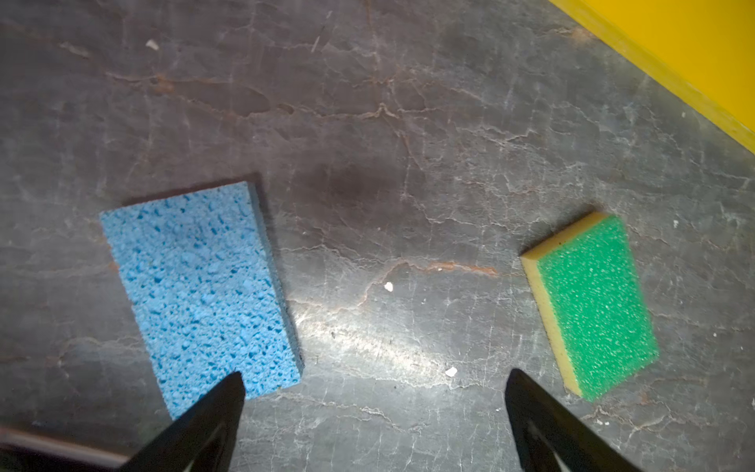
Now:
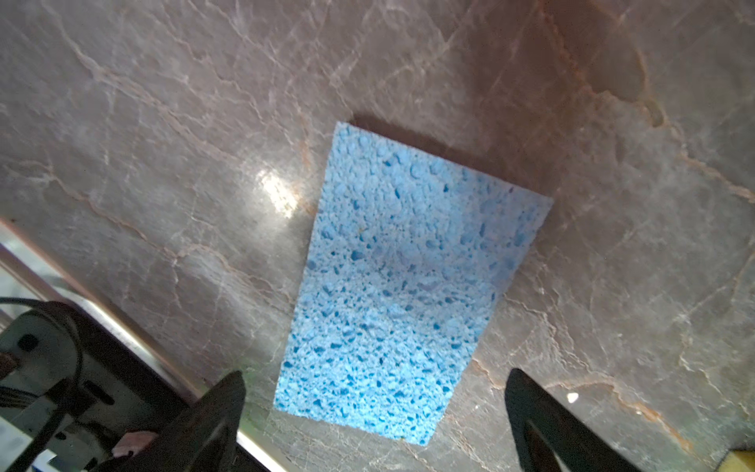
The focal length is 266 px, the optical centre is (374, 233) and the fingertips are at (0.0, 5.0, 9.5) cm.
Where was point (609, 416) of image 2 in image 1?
[424, 283]
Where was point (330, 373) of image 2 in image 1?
[196, 369]
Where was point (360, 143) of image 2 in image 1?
[117, 216]
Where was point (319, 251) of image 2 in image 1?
[133, 291]
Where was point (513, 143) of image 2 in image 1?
[223, 165]
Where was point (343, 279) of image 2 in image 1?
[160, 298]
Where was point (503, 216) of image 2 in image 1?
[225, 206]
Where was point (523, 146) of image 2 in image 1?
[229, 163]
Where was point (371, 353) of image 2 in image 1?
[212, 336]
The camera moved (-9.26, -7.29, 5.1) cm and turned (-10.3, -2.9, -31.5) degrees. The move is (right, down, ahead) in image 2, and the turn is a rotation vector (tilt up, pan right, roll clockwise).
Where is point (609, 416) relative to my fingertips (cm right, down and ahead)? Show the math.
Match in image 1: (424, 283)
Lens distortion: small
Without the rotation = (424, 283) rotated by (10.3, 2.9, 31.5) degrees = (416, 259)
Shift in x = 416 - 609 = -193 px
Pixels from centre = 416 - 374 = 42 px
Depth = (focal length * move right - pixels from centre * move ahead) / shift = (266 * (-9.26) - 42 * 5.1) / (-193) = (-2463.16 - 214.2) / (-193) = -2677.36 / (-193) = 13.9 cm
Right of the camera ~ 12.3 cm
Down from the camera ~ 9.0 cm
From the fingertips = (right, down, depth) - fingertips = (12.3, 9.0, 13.9) - (0.0, 5.0, 9.5) = (12.3, 4.0, 4.4) cm
Is that point where the fingertips would close? no
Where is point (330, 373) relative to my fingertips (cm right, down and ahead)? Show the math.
Match in image 1: (196, 369)
Lens distortion: small
Without the rotation = (196, 369) rotated by (10.3, 2.9, 31.5) degrees = (192, 214)
Shift in y = 214 - 373 = -159 px
Pixels from centre = 214 - 233 = -19 px
Depth = (focal length * move down - pixels from centre * move ahead) / shift = (266 * (-7.29) - (-19) * 5.1) / (-159) = (-1939.14 - (-96.9)) / (-159) = -1842.24 / (-159) = 11.6 cm
Right of the camera ~ -1.9 cm
Down from the camera ~ 5.7 cm
From the fingertips = (right, down, depth) - fingertips = (-1.9, 5.7, 11.6) - (0.0, 5.0, 9.5) = (-1.9, 0.7, 2.1) cm
Is that point where the fingertips would close? no
